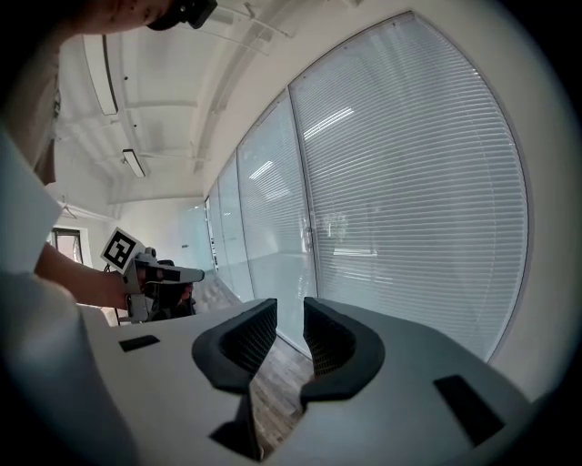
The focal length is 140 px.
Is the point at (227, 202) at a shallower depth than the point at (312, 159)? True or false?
False.
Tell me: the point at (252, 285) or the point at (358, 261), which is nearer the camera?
The point at (358, 261).
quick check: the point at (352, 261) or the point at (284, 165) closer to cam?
The point at (352, 261).
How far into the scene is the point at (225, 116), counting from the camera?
Around 211.8 centimeters.
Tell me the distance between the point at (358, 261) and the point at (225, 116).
Around 327.2 centimeters.
